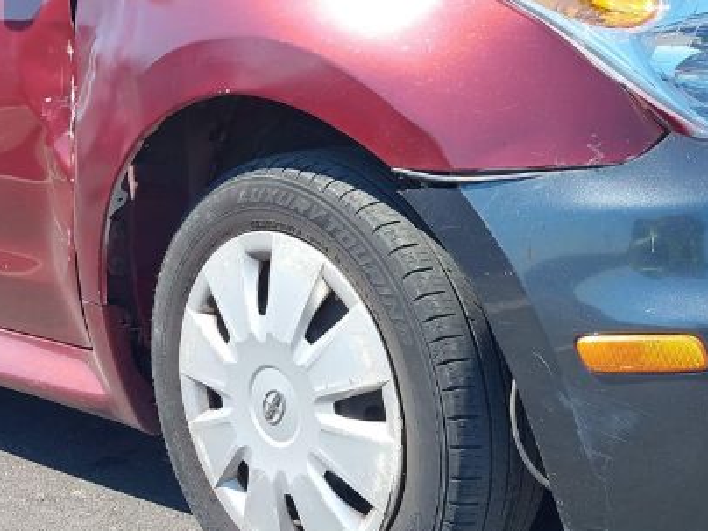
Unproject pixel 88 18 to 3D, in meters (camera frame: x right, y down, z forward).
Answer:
(-0.45, -0.42, 2.29)

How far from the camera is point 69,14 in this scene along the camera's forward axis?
7.64 ft

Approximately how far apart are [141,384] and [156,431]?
9 centimetres

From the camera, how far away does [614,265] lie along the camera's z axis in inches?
66.4

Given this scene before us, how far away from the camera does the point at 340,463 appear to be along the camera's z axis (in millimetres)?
2007

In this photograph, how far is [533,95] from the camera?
173cm

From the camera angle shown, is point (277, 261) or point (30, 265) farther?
point (30, 265)

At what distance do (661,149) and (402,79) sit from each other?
37cm

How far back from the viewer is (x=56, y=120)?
7.76 feet

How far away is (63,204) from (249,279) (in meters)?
0.49

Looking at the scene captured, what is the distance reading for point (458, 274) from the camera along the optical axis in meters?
1.85

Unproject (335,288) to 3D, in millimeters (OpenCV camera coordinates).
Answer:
(-26, 32, 1963)

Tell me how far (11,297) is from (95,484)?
1.73 ft

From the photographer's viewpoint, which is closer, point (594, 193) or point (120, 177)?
point (594, 193)

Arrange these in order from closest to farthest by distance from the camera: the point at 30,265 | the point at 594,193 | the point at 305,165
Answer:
1. the point at 594,193
2. the point at 305,165
3. the point at 30,265

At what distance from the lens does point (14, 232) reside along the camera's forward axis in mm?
2555

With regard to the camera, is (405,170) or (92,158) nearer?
(405,170)

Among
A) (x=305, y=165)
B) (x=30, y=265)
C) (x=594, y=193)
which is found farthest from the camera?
(x=30, y=265)

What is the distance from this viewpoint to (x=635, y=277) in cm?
168

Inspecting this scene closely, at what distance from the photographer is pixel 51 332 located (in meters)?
2.57

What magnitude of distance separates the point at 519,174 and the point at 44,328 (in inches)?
46.5

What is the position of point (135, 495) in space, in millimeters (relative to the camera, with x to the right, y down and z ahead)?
(-449, 473, 2873)

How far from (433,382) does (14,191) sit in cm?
103
